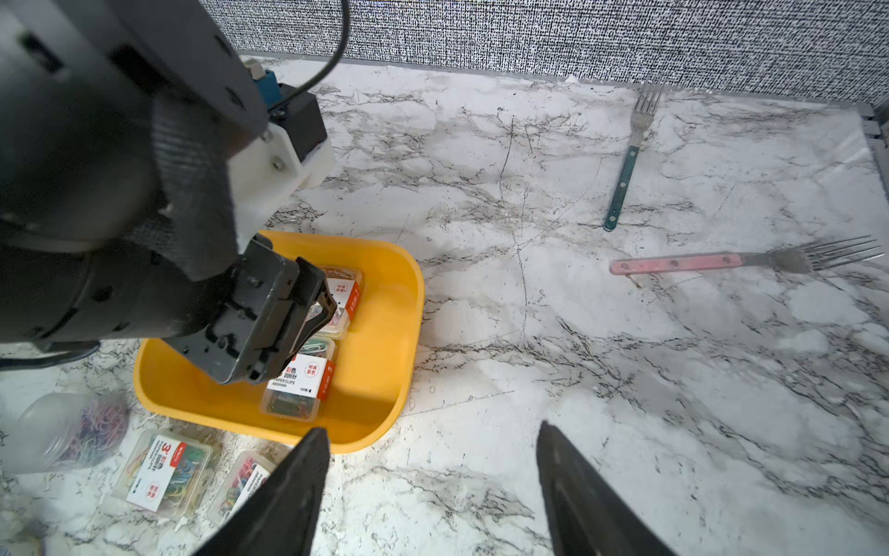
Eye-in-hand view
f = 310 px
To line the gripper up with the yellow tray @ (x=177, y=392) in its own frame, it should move 9.4 inches left and 5.3 inches down.
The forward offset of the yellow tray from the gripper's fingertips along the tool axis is 5.7 inches.
